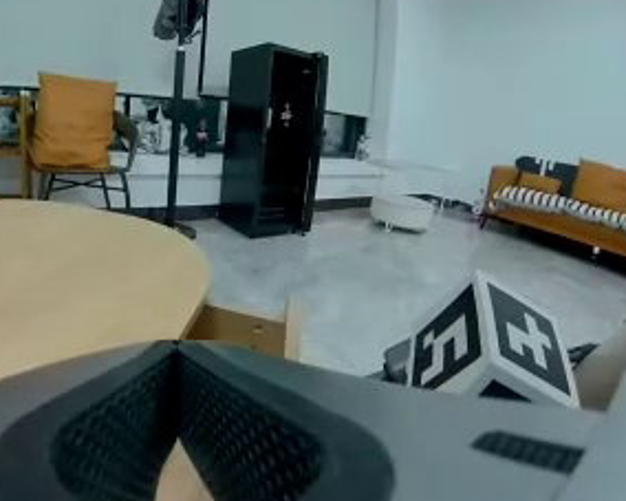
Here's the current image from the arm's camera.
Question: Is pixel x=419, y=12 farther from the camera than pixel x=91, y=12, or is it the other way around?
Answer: pixel x=419, y=12

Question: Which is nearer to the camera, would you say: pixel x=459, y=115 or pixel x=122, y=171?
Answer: pixel x=122, y=171

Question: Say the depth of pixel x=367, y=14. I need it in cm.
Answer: 257

